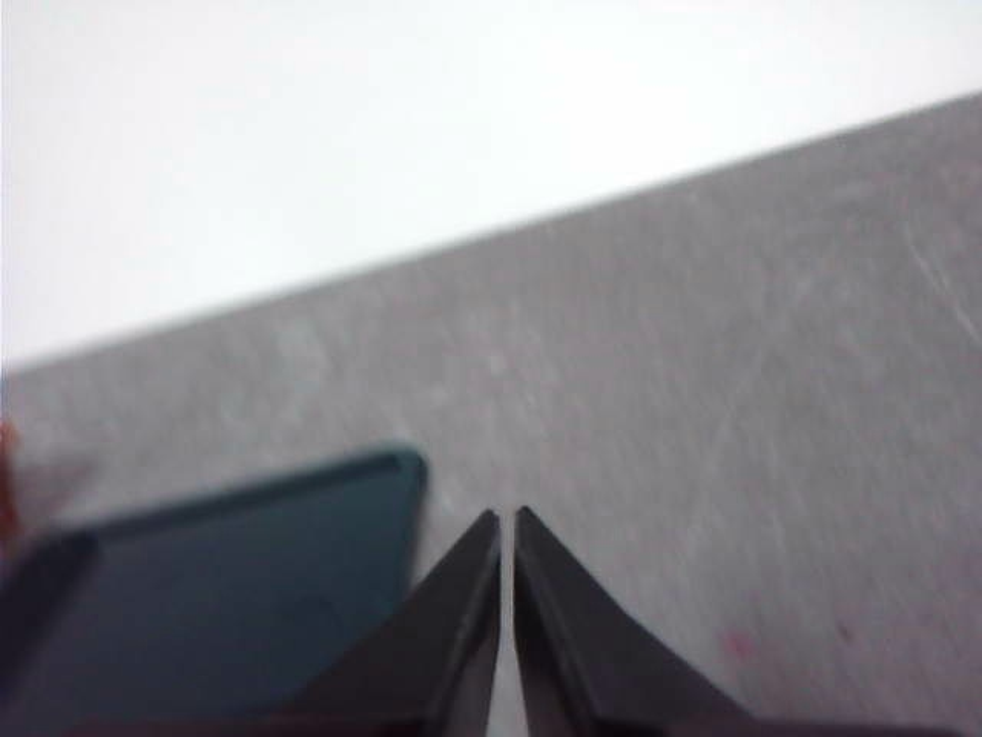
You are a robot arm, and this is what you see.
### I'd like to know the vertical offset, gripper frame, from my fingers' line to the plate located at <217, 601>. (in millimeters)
down: 164

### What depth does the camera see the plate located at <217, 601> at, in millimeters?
349

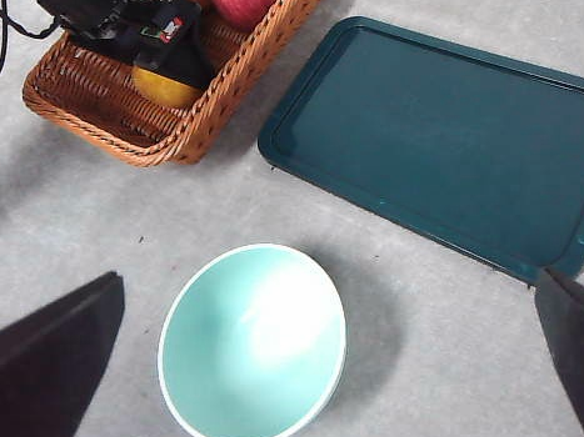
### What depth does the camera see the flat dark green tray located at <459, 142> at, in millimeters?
431

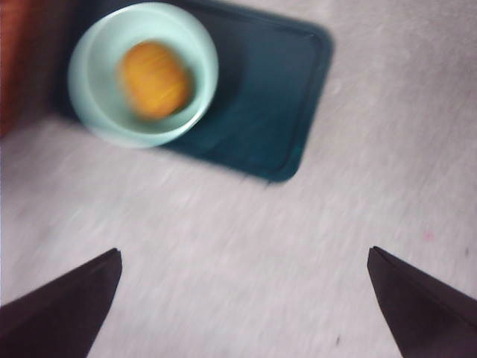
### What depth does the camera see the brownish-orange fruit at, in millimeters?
305

